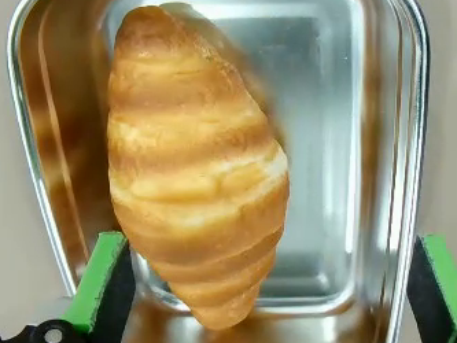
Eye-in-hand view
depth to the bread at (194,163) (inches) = 6.6
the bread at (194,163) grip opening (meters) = 0.067
